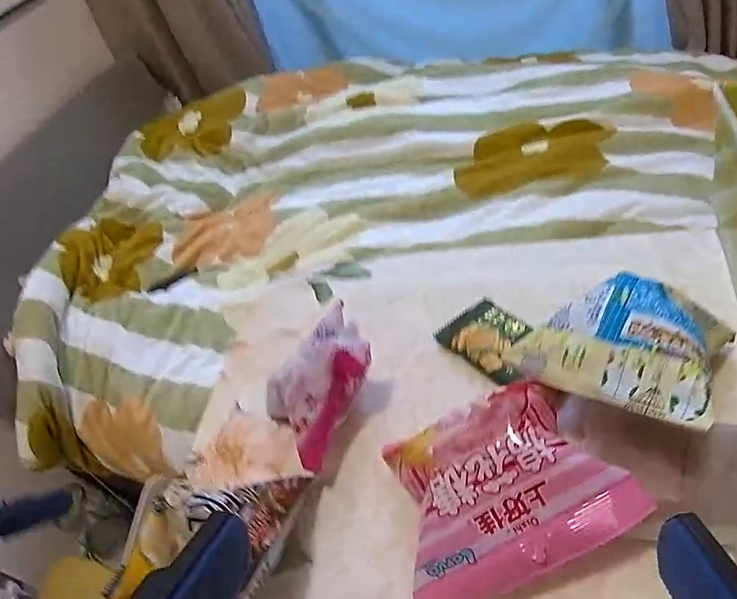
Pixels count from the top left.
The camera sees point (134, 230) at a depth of 1006 mm.
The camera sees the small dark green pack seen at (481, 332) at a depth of 331 mm.
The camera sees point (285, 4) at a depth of 1399 mm.
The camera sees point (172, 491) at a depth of 254 mm.
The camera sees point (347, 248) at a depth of 788 mm.
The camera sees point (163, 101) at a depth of 1477 mm.
